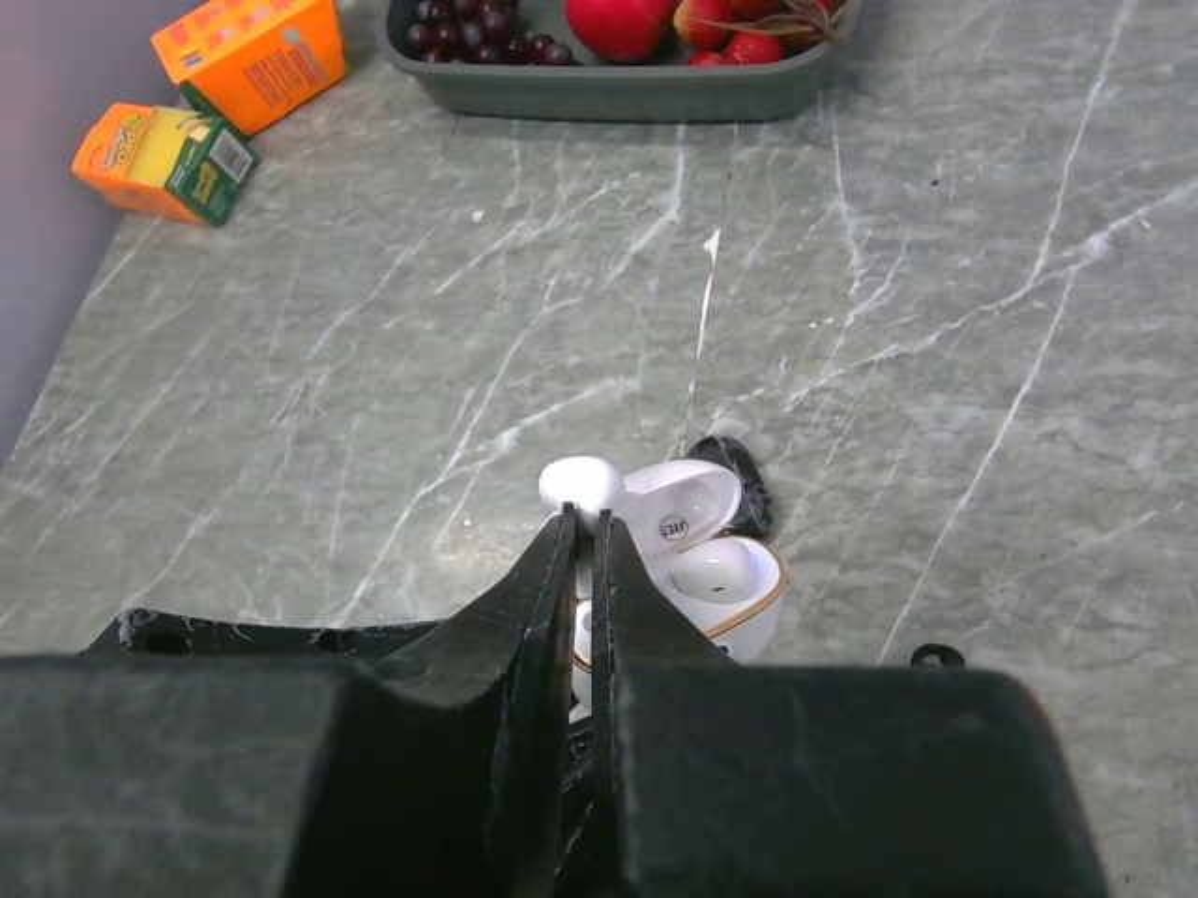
From the lens, the white earbud located at [714, 571] is about 17 cm away.
The span of the white earbud located at [714, 571] from edge to edge is 2 cm.
